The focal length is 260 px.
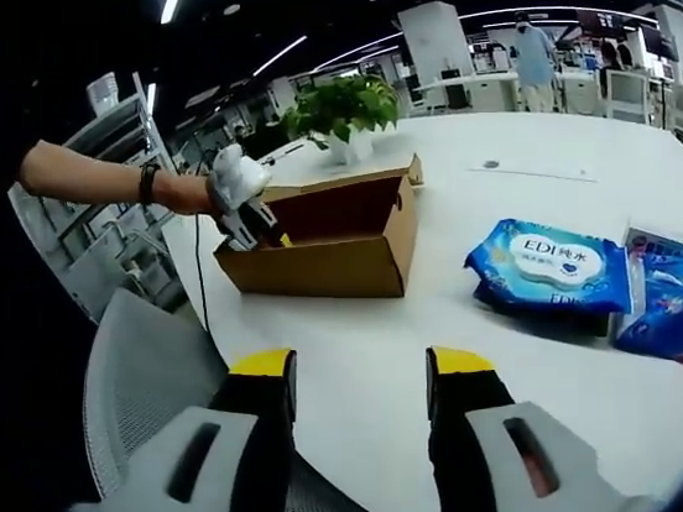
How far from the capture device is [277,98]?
4901 mm

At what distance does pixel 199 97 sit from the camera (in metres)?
4.270

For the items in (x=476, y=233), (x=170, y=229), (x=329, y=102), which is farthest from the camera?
(x=170, y=229)

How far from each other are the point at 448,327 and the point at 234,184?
0.986 feet

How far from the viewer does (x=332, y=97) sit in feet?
2.041

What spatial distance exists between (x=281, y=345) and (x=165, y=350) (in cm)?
17.0

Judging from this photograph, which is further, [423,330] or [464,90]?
[464,90]

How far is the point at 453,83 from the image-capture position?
2.649 meters

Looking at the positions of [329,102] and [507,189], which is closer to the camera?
[507,189]

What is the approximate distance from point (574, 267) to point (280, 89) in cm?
612.2

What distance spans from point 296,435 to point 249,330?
182mm

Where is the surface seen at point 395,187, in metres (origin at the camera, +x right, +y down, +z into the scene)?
(0.080, -0.103, 0.376)

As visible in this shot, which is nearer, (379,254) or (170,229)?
(379,254)

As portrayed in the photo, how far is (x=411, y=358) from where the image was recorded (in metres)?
0.235

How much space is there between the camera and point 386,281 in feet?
0.963

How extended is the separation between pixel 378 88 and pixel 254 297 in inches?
26.42

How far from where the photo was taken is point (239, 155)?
0.952 feet

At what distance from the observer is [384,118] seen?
0.681 meters

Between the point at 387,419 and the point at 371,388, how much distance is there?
37 millimetres

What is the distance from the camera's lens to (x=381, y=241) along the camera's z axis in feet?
0.850

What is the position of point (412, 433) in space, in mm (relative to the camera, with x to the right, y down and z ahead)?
(55, 150, 175)

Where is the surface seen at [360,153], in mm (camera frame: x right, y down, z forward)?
(59, -326, 789)

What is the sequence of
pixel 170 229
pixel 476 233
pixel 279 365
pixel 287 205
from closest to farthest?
pixel 279 365 < pixel 476 233 < pixel 287 205 < pixel 170 229
